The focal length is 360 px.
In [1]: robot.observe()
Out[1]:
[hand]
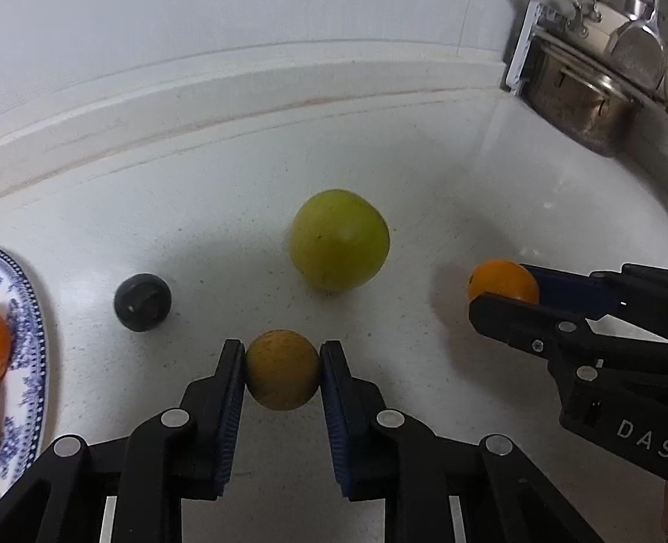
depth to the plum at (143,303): 14.5 cm
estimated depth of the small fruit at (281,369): 10.5 cm
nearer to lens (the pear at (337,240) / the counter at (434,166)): the pear
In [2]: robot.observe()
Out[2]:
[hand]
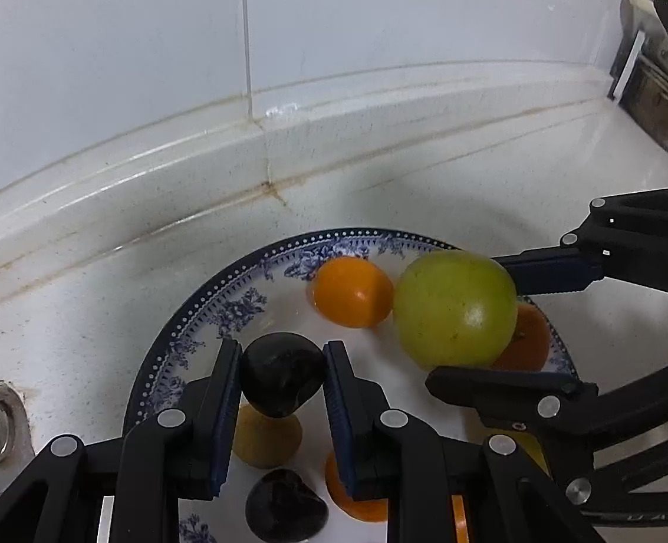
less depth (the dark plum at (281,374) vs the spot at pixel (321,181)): the dark plum at (281,374)
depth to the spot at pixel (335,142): 23.2 cm
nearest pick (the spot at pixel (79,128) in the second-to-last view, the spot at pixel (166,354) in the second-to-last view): the spot at pixel (166,354) in the second-to-last view
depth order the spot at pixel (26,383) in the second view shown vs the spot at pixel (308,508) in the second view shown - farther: the spot at pixel (26,383) in the second view shown
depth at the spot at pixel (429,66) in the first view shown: 38.7 cm
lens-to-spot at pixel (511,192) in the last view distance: 26.1 cm
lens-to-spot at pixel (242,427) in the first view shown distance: 13.9 cm
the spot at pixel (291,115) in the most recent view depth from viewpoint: 20.4 cm
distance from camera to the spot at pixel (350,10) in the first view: 29.0 cm
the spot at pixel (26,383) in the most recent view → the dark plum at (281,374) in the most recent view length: 15.1 cm
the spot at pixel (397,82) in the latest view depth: 23.5 cm
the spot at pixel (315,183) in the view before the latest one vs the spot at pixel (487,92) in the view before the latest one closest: the spot at pixel (315,183) in the view before the latest one
